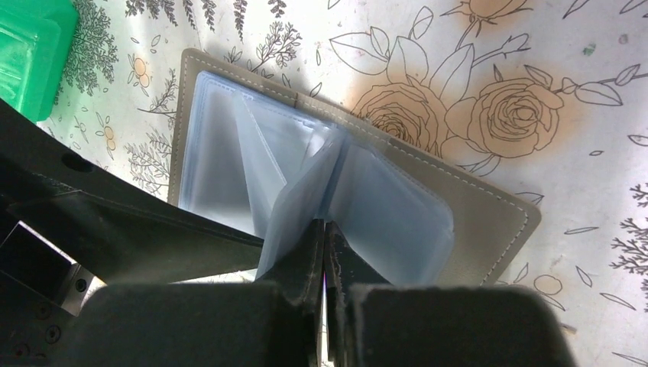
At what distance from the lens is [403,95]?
12.3 centimetres

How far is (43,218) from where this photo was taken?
0.114 m

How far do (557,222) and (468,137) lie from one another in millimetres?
41

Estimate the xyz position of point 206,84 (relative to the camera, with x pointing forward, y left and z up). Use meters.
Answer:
(0.164, 0.060, 0.051)

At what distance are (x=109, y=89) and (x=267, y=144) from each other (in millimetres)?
128

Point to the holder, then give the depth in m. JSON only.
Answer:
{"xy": [490, 222], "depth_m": 0.120}

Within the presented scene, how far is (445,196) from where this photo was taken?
0.125m

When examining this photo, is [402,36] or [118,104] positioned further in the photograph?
[118,104]

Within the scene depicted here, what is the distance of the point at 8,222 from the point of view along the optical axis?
0.368 feet

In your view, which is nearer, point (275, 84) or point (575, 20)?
point (575, 20)

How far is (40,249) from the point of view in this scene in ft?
0.439

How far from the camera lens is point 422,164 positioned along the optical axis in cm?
12.7

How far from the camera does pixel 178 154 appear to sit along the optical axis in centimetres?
19.3

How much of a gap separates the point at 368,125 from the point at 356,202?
0.033 m

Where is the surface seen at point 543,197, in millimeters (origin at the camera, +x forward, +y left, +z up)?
(111, -73, -3)

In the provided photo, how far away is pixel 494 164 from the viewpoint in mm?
115

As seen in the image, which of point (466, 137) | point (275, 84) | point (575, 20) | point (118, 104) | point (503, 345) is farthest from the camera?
point (118, 104)

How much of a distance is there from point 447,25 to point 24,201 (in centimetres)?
15.3
